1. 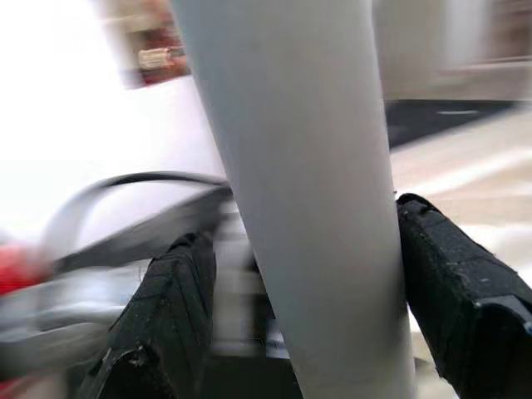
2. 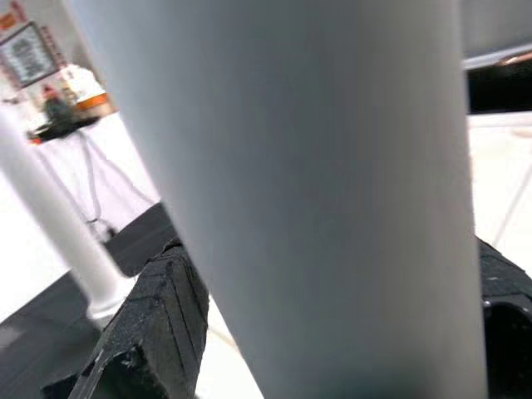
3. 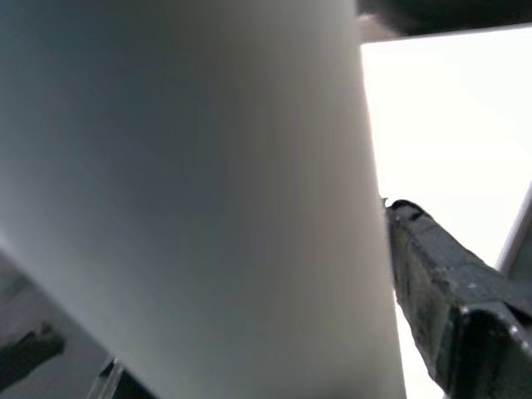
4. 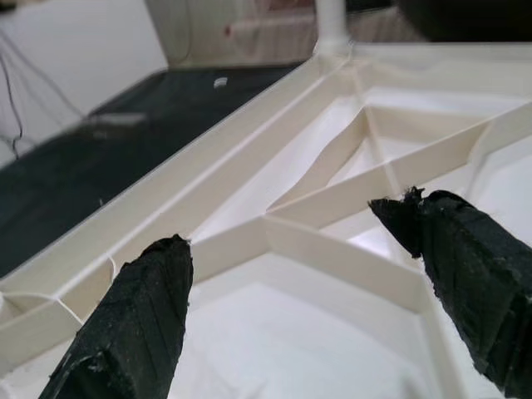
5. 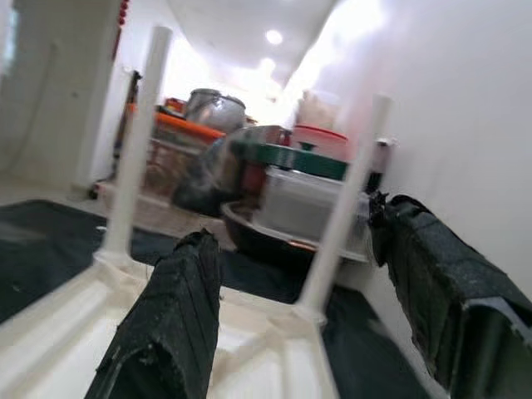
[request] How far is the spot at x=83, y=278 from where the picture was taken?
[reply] 17.9 inches.
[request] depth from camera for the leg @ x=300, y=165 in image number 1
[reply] 2.5 inches.
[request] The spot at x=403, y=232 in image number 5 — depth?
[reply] 3.3 inches.
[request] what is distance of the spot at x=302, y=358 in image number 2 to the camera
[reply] 2.3 inches.
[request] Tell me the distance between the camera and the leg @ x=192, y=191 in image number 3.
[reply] 1.6 inches.
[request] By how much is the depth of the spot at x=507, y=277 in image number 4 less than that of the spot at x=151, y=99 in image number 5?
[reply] 15.4 inches.
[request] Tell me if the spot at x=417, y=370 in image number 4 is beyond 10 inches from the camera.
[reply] No.
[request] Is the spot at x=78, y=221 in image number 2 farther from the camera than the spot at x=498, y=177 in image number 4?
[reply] Yes.
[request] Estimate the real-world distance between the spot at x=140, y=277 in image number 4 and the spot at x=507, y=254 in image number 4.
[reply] 3.1 inches.
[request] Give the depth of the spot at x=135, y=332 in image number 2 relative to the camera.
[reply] 2.4 inches.
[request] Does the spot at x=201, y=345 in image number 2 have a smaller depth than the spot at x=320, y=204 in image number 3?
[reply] No.
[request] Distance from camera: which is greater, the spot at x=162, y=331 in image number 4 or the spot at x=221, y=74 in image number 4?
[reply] The spot at x=221, y=74 in image number 4.
